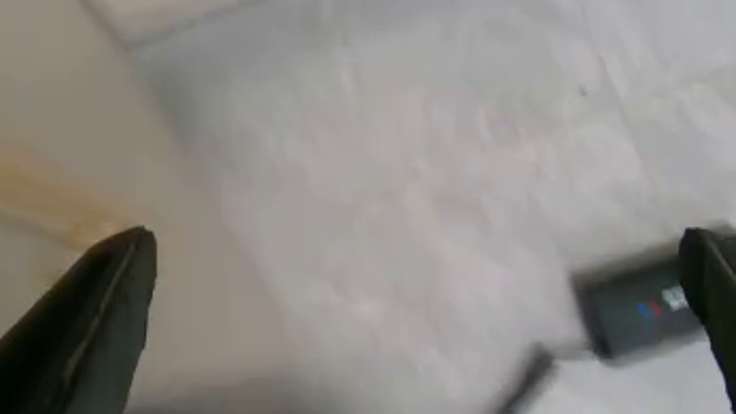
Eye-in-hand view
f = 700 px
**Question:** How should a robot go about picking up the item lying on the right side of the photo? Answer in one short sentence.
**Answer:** Grip it gently by its solid body rather than pulling on the thin part attached to its end.

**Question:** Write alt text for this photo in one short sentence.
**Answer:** A blurry view between two dark gripper fingers of a pale grey surface with a small dark boxy object at the right.

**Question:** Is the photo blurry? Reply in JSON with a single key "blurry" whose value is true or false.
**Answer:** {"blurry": true}

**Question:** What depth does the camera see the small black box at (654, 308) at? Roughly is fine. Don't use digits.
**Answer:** seven hundred seventeen millimetres

